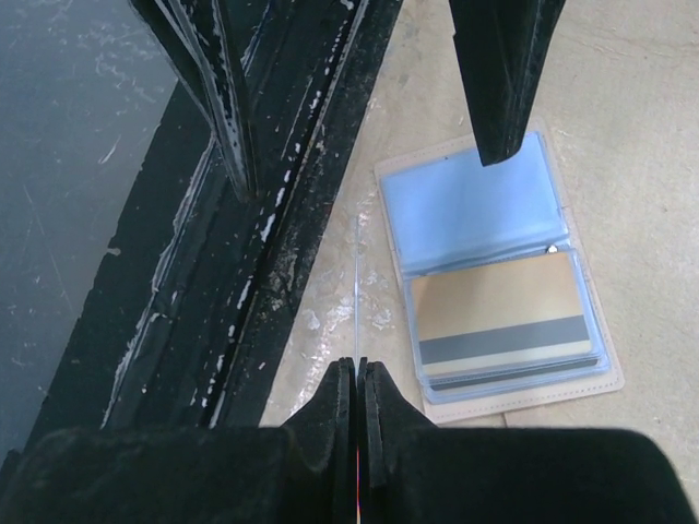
Estimate, in the real 3D scene, the distance from the spot at [475, 107] to the spot at [276, 301]. Measure in metres. Leave out the unit.
Answer: 0.181
Estimate, in the real 3D scene, the distance from the spot at [416, 102] to the spot at [409, 109]. Measure in metres. Leave out the unit.
Answer: 0.007
Estimate, in the real 3D scene, the distance from the spot at [646, 64] to the spot at [667, 384]. Measure in metres. Leave out the unit.
Answer: 0.183
From where this photo was taken, how far away is the spot at [646, 64] in metres? Leave out the unit.
Answer: 0.271
Which one is more in the foreground, the spot at [416, 102] or the spot at [667, 384]?
Answer: spot at [667, 384]
Is the spot at [475, 107] or the spot at [276, 301] the nearer one?
Answer: spot at [475, 107]
What's the range from the camera to the spot at [429, 60] in metres? Leave out the unit.
Answer: 0.309
